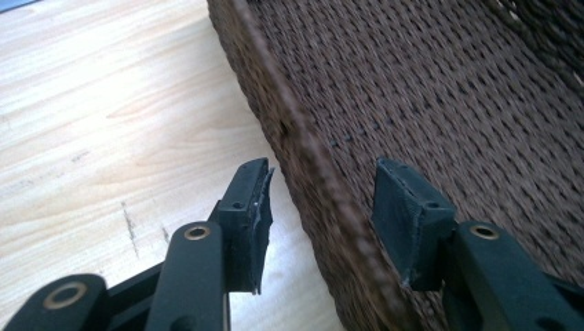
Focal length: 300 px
Query: Estimate the distance between the camera and the surface at 261,316. [cm] Just the number.
Result: 18.2
Query: Estimate the distance between the camera and the surface at 230,259. [cm] Just the number.
Result: 7.5
Query: Estimate the distance between the camera and the surface at 471,137. [cm] Just the number.
Result: 22.5
Query: Estimate the distance between the camera and the surface at 488,108. [cm] Just the number.
Result: 23.6
Query: Estimate the distance between the camera and the surface at 249,214. [cm] Just the number.
Result: 7.5
Query: Estimate the distance between the camera and the surface at 400,239. [cm] Just the number.
Result: 8.2
